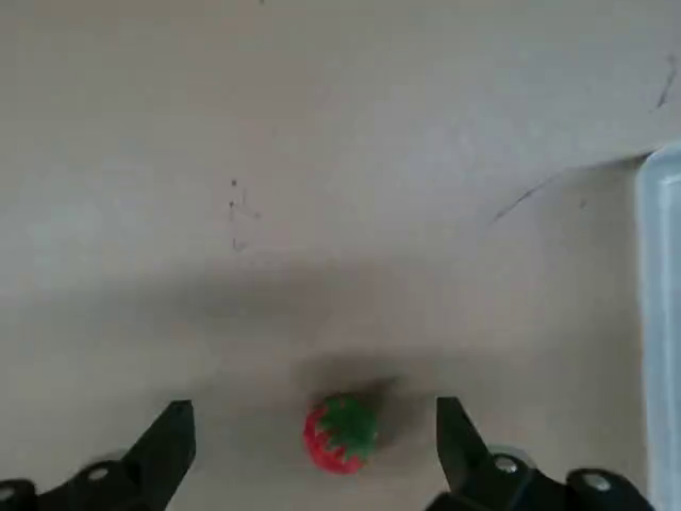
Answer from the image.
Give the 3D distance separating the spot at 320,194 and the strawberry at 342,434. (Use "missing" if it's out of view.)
4.1 in.
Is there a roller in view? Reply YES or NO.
NO.
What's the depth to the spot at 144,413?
7.8 in.
